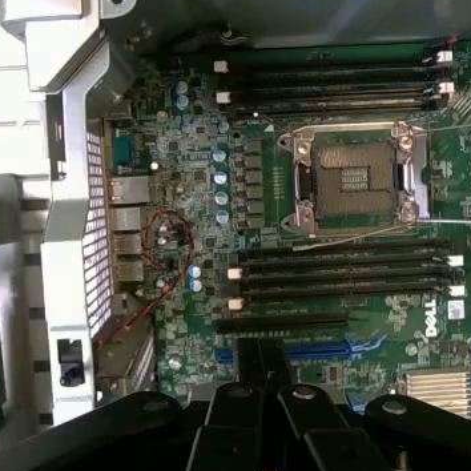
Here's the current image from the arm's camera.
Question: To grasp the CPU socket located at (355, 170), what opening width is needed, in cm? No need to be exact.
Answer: My estimate is 9 cm.

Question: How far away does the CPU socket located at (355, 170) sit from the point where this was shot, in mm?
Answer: Roughly 359 mm.

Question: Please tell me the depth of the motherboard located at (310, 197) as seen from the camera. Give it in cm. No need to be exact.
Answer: Around 36 cm.

